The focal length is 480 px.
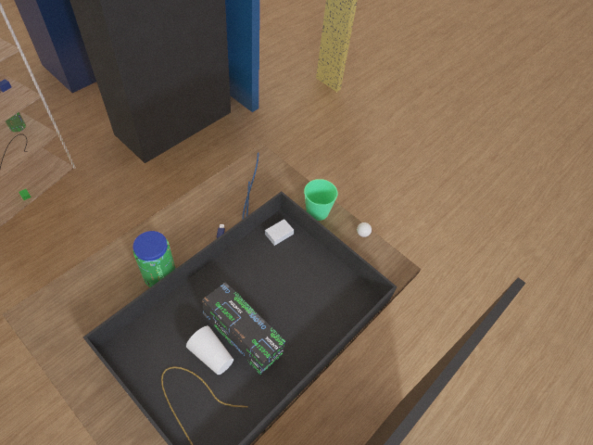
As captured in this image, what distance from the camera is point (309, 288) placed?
1.210 metres

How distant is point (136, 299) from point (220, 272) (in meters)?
0.222

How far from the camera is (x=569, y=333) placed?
2125 mm

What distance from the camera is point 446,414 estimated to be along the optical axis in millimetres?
1881

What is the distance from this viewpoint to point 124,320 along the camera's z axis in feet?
3.593

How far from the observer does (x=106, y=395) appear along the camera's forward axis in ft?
3.375

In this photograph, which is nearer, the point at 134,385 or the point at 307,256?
the point at 134,385

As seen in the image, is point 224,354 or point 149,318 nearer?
point 224,354

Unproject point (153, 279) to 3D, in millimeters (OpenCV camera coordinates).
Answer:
(-341, 136, 1133)

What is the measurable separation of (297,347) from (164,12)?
158.4 centimetres

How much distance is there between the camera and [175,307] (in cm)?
115.4

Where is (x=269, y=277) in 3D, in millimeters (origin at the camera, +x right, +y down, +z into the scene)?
(-70, 142, 1219)

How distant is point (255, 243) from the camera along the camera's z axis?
1276mm

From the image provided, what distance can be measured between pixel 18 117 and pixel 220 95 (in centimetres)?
98.6

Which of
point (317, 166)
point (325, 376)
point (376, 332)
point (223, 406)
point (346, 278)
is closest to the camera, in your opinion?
point (223, 406)

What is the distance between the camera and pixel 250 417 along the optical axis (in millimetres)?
1021

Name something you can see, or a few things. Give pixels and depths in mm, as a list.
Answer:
- box [243,327]: 1053 mm
- cup [209,349]: 1038 mm
- jar [153,257]: 1062 mm

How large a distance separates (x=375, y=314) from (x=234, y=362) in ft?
1.188
